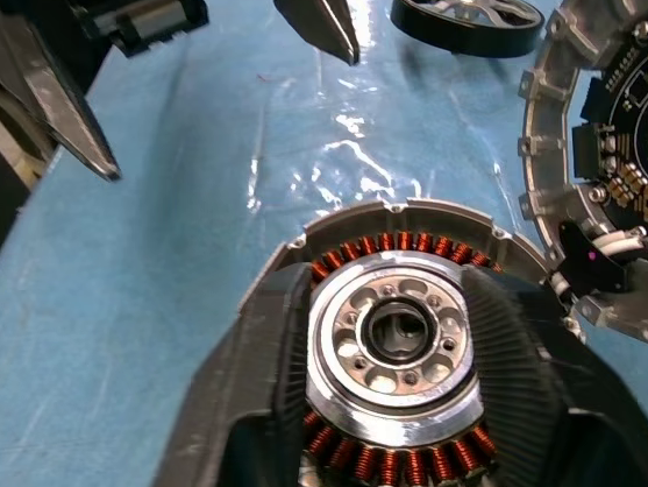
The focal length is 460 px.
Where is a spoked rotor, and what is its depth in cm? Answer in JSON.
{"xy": [464, 20], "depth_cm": 24.0}
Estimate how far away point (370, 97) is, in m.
0.254
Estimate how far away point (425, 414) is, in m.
0.115
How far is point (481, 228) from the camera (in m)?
0.144
